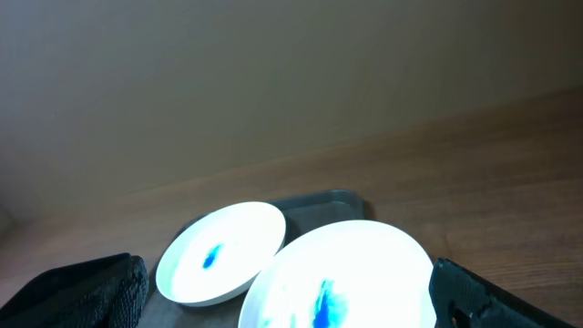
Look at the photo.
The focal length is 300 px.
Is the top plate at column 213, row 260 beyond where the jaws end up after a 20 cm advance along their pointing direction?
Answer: Yes.
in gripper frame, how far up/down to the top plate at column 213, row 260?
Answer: 21.7 cm down.
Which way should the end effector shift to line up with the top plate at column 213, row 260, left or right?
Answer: Left.
